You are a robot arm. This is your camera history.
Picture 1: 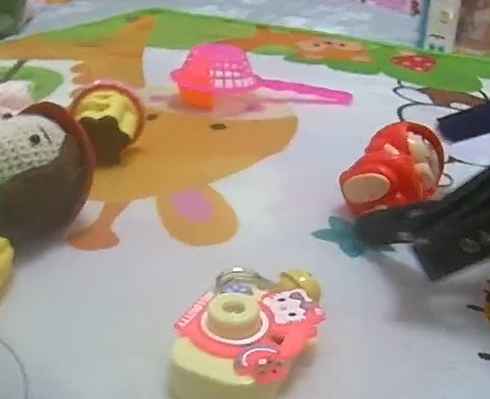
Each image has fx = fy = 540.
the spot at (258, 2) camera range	1.146 m
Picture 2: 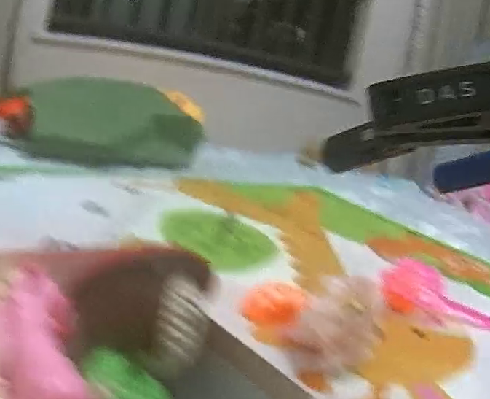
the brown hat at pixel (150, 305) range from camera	0.241 m
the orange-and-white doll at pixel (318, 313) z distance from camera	0.394 m
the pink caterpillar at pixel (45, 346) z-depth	0.220 m
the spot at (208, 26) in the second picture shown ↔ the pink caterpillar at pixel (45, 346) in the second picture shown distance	2.272 m
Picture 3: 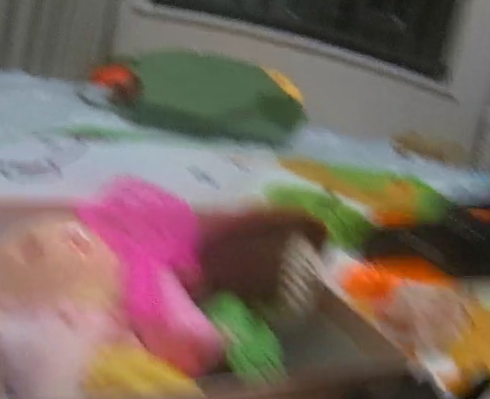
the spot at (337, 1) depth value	2.318 m
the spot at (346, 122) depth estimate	2.346 m
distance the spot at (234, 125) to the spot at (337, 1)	1.598 m
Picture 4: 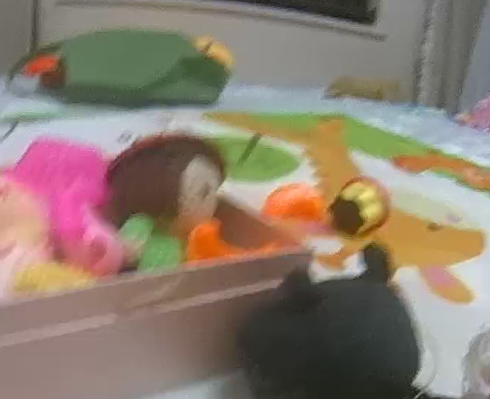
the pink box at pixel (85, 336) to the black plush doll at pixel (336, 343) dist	0.104 m
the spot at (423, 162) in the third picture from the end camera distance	2.506 m
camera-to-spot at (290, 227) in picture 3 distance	0.274 m
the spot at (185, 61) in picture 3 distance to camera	1.165 m
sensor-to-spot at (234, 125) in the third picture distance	0.982 m
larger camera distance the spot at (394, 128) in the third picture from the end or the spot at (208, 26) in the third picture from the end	The spot at (208, 26) in the third picture from the end
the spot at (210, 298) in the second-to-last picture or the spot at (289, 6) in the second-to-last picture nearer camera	The spot at (210, 298) in the second-to-last picture
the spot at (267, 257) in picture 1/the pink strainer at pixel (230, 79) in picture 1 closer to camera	The spot at (267, 257) in picture 1
